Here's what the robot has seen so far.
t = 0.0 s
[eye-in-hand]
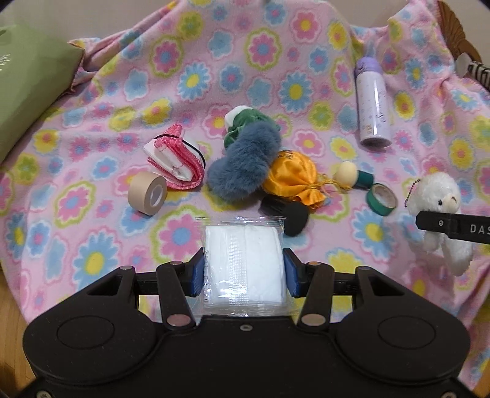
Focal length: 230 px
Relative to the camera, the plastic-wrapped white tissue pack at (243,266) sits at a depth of 12 cm.
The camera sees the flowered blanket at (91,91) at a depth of 35 cm.
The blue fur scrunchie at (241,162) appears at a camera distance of 24 cm.
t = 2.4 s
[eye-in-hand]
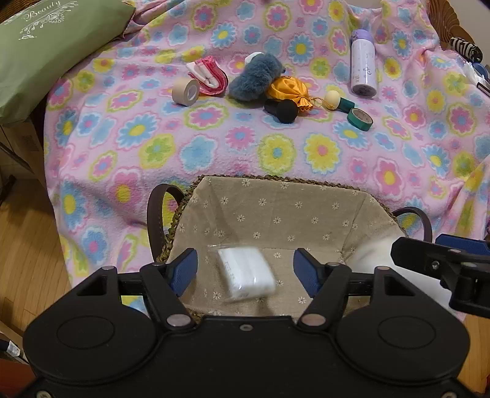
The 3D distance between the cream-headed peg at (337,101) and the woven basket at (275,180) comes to 23 cm.
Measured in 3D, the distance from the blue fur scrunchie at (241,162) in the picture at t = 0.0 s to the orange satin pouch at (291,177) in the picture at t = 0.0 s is 7 cm.
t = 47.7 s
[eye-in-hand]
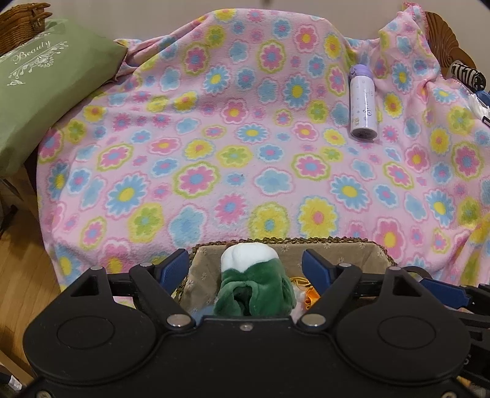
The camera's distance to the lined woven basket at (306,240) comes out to 26 cm.
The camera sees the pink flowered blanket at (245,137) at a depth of 43 cm.
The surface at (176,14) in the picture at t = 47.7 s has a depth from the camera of 42 cm.
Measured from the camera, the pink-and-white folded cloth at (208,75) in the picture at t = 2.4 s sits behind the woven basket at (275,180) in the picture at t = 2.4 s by 8 cm.
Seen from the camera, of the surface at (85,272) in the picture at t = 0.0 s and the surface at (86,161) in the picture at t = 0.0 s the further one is the surface at (86,161) in the picture at t = 0.0 s.
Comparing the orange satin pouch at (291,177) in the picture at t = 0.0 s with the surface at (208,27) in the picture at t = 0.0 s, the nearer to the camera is the orange satin pouch at (291,177) in the picture at t = 0.0 s.
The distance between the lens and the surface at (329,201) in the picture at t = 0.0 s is 29 cm.
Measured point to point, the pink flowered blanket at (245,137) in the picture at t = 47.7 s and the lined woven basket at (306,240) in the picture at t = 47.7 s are 26 cm apart.
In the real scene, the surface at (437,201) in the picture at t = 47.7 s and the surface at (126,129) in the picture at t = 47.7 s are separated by 63 cm, point to point.
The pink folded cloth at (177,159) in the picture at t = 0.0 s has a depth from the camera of 26 cm.
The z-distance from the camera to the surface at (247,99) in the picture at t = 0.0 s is 39 cm.
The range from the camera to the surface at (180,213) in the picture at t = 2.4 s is 21 cm.
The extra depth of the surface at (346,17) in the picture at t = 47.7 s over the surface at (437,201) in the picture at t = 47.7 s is 9 cm.
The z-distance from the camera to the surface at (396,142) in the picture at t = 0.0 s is 39 cm.
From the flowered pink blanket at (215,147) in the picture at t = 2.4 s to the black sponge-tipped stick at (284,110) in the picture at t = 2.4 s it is 12 cm.
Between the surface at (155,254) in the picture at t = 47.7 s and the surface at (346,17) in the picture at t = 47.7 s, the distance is 66 cm.
